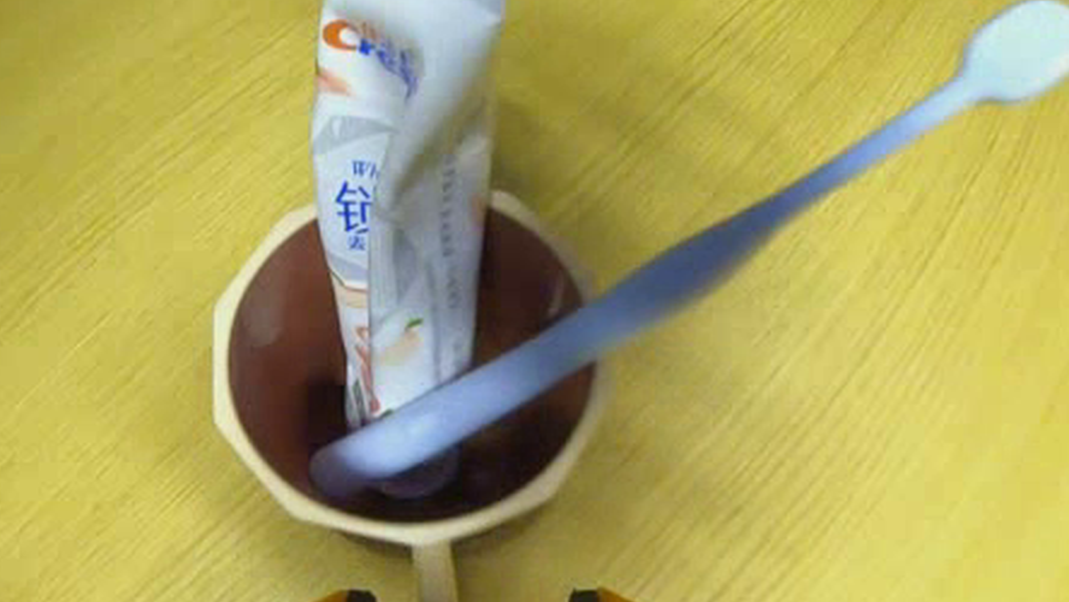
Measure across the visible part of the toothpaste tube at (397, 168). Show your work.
Actual size ≈ 3.4 cm
Edge pixels: (312, 162), (489, 176)
Size in pixels = √((489 - 312)² + (176 - 162)²) = 178 px
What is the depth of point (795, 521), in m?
0.228
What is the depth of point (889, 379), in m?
0.244
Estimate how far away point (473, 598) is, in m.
0.227
